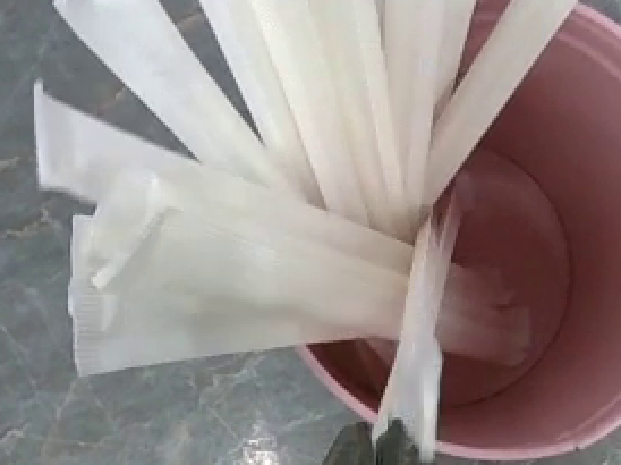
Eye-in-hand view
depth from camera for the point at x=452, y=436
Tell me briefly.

The depth of the point at x=452, y=436 is 0.210 meters.

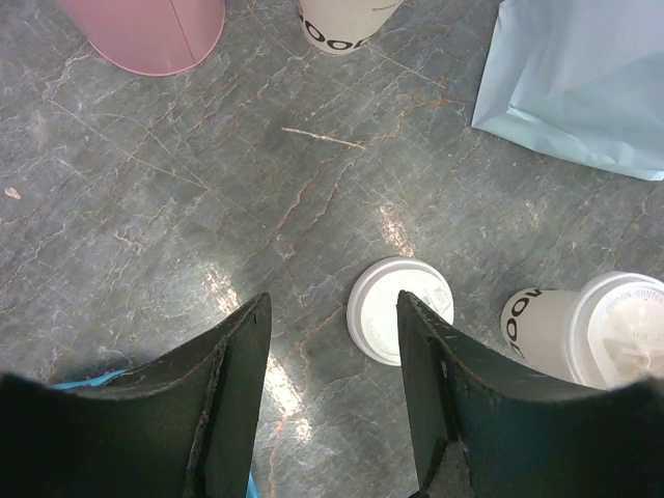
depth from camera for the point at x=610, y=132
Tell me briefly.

The depth of the point at x=610, y=132 is 0.278 meters.

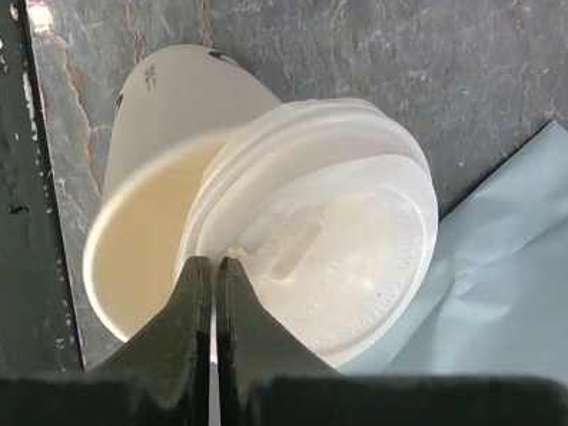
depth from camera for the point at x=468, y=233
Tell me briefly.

The depth of the point at x=468, y=233 is 0.310 meters.

